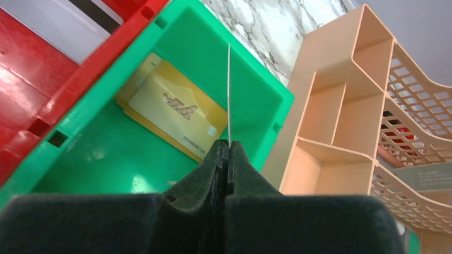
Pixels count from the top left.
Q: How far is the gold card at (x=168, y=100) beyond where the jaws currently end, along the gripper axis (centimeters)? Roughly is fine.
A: That'd be 8 centimeters.
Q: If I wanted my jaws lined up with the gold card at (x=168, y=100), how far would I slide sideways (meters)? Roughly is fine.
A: 0.06 meters left, roughly.
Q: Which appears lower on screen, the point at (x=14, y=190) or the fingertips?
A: In the image, the point at (x=14, y=190) appears lower than the fingertips.
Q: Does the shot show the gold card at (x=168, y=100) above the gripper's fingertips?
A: Yes.
